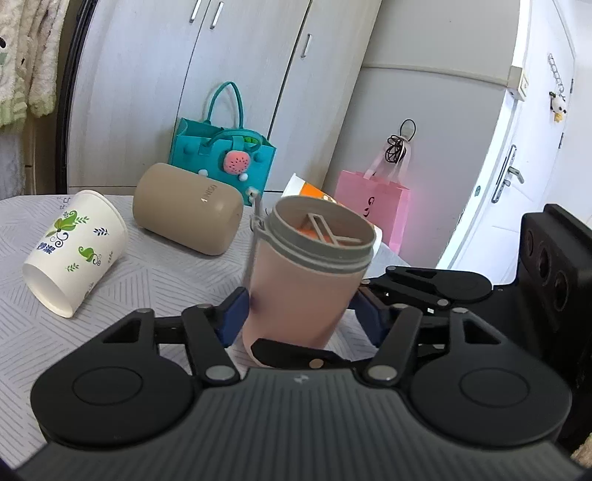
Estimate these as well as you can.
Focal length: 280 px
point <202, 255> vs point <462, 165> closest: point <202, 255>
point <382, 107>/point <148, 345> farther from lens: point <382, 107>
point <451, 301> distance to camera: 15.1 centimetres
